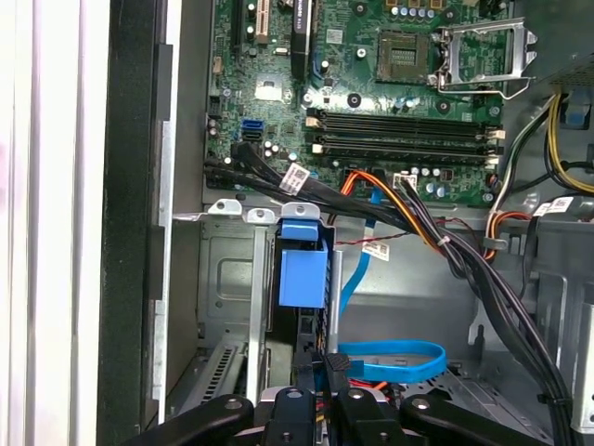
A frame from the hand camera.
Input: Quick check: how far is the surface at [143, 127] from the blue latch at [304, 264], in metres?
Output: 0.09 metres
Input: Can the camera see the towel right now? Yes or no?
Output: No
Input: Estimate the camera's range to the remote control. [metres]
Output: I don't see any remote control in this image.
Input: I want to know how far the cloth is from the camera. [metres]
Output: No cloth in view, so I can't say.
